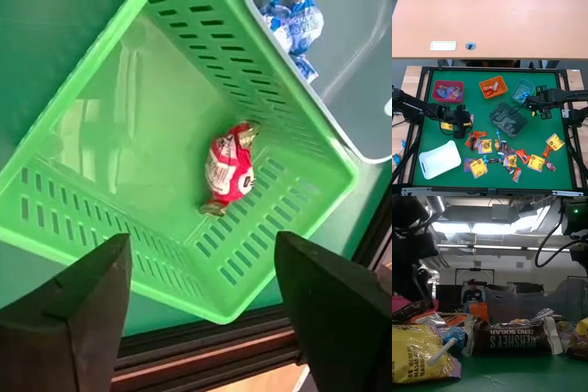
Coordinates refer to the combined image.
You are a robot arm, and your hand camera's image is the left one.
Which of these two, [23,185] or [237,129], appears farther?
[237,129]

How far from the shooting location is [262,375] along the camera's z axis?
36.5 centimetres

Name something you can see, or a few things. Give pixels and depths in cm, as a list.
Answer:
- green bin (146, 186): 19.8 cm

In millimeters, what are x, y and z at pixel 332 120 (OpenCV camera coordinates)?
(59, -33, 160)

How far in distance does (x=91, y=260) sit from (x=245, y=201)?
152 millimetres

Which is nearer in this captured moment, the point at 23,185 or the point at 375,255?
the point at 23,185

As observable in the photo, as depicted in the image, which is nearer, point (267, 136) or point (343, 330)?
point (343, 330)

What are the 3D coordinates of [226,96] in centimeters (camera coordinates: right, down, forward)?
(1.6, -5.4, 19.4)

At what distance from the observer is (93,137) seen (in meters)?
0.171

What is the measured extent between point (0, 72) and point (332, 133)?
0.488 ft

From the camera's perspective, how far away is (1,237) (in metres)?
0.116

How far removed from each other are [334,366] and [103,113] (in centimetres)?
13.8

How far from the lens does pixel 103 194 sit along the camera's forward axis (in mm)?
187

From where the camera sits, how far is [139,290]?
158mm

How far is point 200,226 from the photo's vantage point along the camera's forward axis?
0.231 metres

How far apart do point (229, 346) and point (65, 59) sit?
256mm

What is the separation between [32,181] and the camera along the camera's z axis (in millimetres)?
150

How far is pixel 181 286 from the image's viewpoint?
0.615 ft
